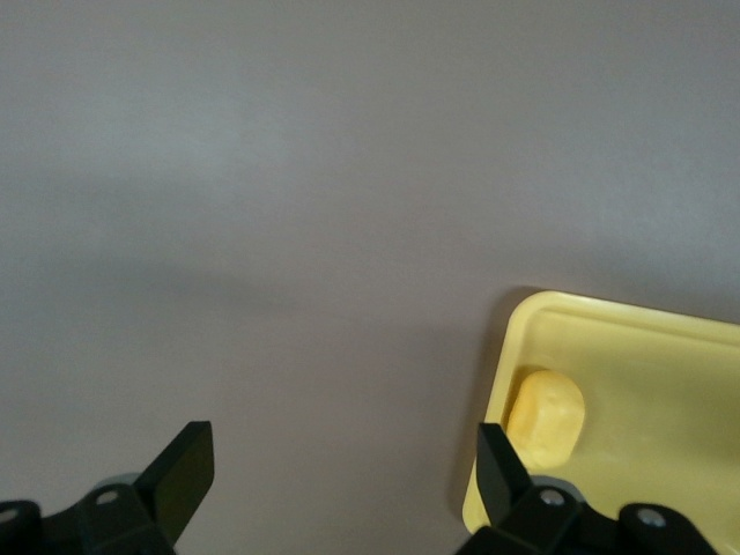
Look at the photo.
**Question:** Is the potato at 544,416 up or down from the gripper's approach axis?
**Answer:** Move the gripper down.

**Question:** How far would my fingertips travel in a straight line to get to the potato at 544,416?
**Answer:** Close to 0.284 metres.

